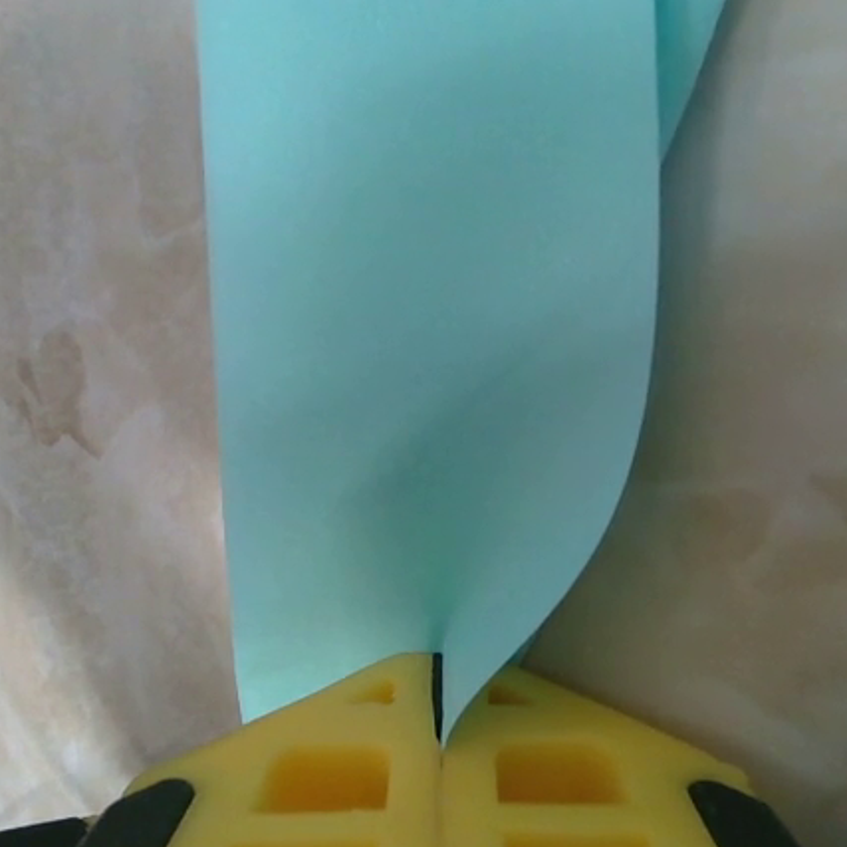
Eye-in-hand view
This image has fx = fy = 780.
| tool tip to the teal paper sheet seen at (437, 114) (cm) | 6.6 |
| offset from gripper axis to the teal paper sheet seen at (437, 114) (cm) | left: 0.1, up: 6.5 |
